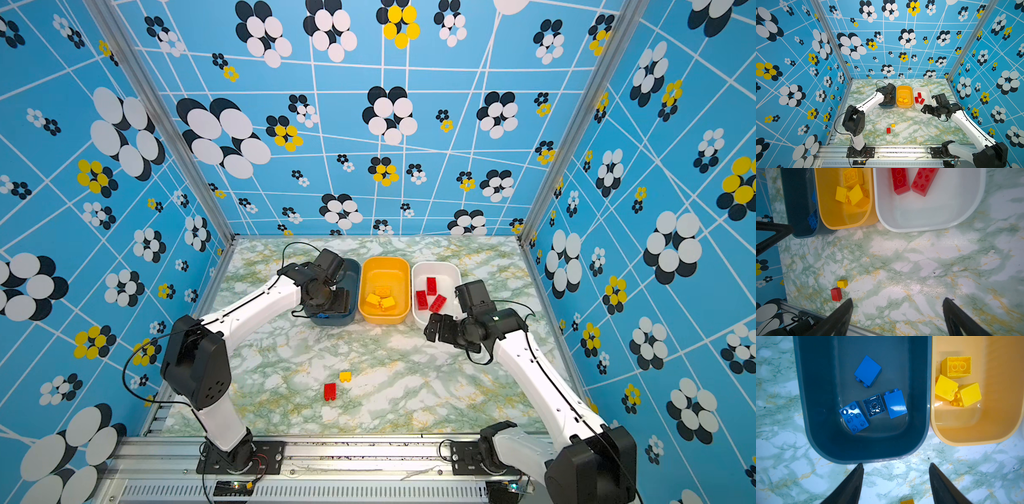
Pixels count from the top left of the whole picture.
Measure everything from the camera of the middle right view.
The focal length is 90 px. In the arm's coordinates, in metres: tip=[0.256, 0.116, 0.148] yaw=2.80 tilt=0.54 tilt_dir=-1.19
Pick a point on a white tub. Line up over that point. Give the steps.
White tub: at (929, 216)
Where the gripper would land: (917, 268)
Offset right in the picture ≈ 0.026 m
Offset up in the picture ≈ 0.110 m
Picture right, in the arm's axes = (cos(yaw), sin(yaw)) = (cos(2.80), sin(2.80)) = (-0.942, 0.335)
Picture up, in the arm's axes = (-sin(yaw), cos(yaw)) = (-0.335, -0.942)
Move = offset right × picture right + offset up × picture up = 0.026 × (-0.942, 0.335) + 0.110 × (-0.335, -0.942) = (-0.061, -0.095) m
Goal = tip + move = (0.256, 0.116) + (-0.061, -0.095) = (0.195, 0.021) m
Distance to move = √((-0.061)² + (-0.095)²) = 0.113 m
Lined up before the move (within 0.02 m)? 0.113 ≥ 0.02, so no
